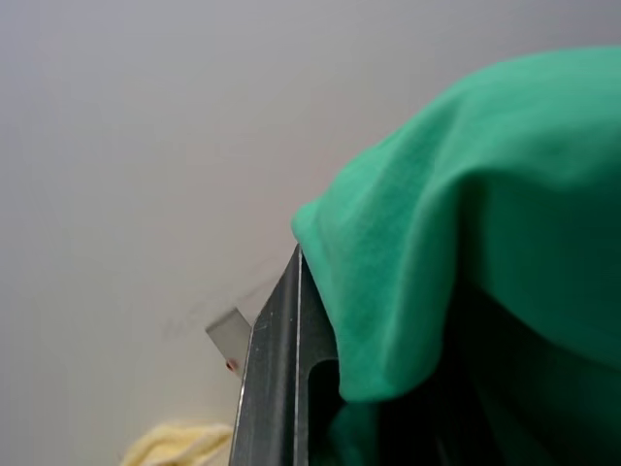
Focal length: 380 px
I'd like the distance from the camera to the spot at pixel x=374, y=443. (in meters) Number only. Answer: 0.061
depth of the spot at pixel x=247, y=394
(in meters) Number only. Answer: 0.064
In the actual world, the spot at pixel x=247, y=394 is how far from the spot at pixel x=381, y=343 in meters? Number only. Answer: 0.024
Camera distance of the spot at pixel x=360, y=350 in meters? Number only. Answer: 0.062
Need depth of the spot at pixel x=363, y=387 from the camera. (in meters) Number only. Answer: 0.060
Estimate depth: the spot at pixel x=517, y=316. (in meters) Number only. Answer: 0.062
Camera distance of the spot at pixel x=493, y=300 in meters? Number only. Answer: 0.062
